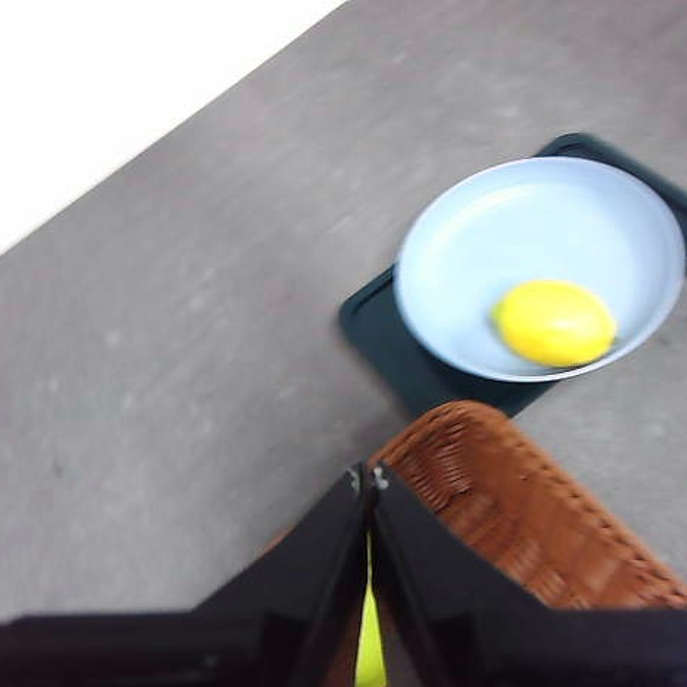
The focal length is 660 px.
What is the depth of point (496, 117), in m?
0.62
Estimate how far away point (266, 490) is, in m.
0.50
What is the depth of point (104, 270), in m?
0.66
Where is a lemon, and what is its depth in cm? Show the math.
Position in the image: (553, 321)
Edges: (498, 304), (612, 341)
Span in pixels = √((612 − 498)² + (341 − 304)²) = 120 px
Actual span ≈ 7.7 cm
Depth = focal length × actual span ÷ span in pixels = 660 × 7.7 ÷ 120 = 42.4 cm
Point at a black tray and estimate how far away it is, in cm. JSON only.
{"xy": [420, 378], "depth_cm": 50.4}
